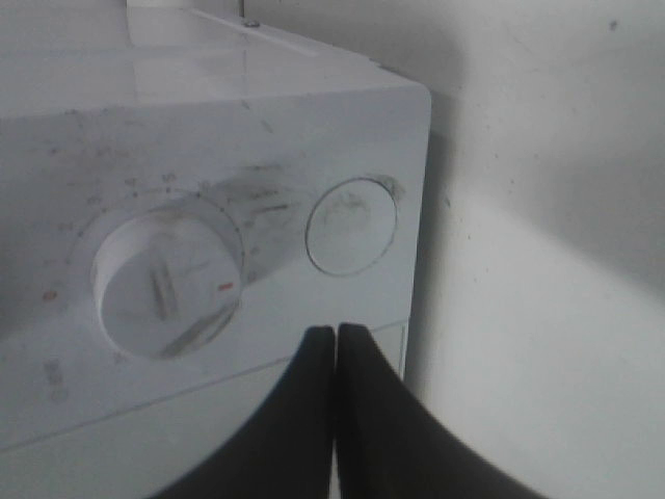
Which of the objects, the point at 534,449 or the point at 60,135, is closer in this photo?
the point at 60,135

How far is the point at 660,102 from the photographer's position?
127 mm

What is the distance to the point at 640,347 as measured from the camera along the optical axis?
0.143 meters

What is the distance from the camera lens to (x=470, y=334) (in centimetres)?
20.9

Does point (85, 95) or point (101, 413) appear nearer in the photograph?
point (85, 95)

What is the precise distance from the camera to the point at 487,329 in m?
0.199

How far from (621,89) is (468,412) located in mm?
143

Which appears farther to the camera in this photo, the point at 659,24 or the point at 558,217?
the point at 558,217

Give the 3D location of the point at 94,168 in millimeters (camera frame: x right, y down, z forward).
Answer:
(-60, -15, 130)

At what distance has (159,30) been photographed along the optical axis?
0.267m

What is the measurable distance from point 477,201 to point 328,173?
62mm

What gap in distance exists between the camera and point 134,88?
14.6 cm

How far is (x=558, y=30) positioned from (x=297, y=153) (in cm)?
8.2

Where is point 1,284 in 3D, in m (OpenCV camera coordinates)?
(-0.083, 0.014, 0.131)

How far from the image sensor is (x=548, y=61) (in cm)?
15.4

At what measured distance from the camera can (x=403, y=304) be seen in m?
0.204

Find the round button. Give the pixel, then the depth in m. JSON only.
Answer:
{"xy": [352, 230], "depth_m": 0.176}

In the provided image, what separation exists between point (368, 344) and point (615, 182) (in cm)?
8.6
